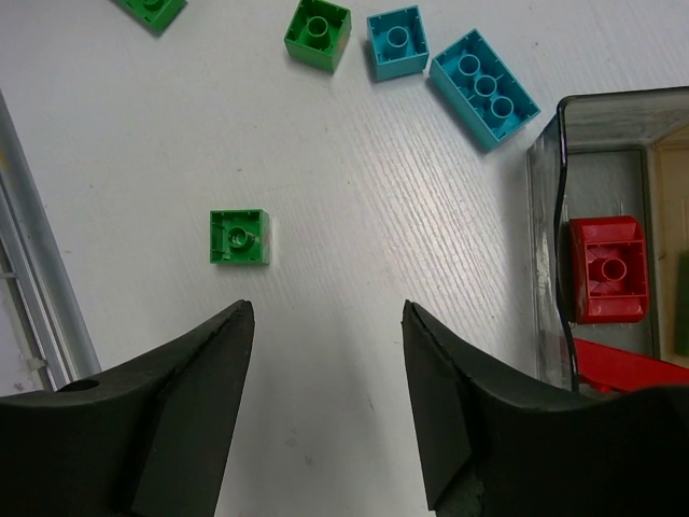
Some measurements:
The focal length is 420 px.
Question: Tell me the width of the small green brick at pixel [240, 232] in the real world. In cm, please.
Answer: around 3.5 centimeters

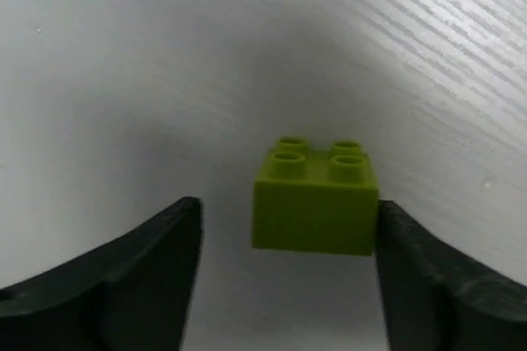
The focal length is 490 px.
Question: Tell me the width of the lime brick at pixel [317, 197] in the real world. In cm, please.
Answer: around 3.1 centimeters

